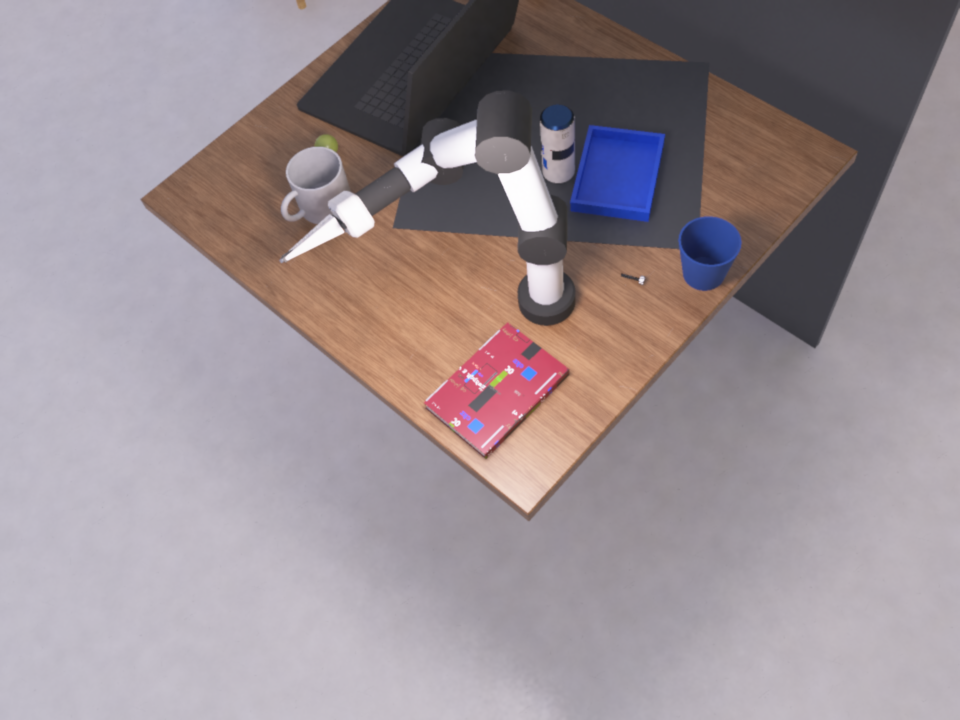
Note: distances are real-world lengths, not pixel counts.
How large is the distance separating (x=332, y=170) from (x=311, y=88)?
222 mm

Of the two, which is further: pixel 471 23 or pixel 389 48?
pixel 389 48

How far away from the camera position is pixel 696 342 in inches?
96.57

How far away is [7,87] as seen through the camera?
312.7cm

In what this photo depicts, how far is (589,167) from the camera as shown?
162.7 cm

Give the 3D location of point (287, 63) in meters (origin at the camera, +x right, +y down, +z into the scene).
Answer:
(-0.601, -0.925, 3.066)

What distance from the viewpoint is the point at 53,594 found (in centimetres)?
228.1

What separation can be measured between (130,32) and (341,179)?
79.75 inches

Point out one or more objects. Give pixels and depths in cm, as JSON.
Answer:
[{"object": "mug", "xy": [314, 175], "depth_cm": 164.3}, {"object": "cup", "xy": [709, 250], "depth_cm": 150.7}]

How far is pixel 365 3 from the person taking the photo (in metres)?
3.169

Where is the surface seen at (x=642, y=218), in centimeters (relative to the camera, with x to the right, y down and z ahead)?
(25.8, -22.5, 156.2)

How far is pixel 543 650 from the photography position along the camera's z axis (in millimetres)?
2118

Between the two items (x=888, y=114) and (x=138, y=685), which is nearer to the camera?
(x=888, y=114)

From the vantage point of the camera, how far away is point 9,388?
8.430ft

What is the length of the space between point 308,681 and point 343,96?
4.048ft

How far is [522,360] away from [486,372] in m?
0.056

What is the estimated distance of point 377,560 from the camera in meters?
2.250

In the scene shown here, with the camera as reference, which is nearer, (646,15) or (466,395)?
(466,395)
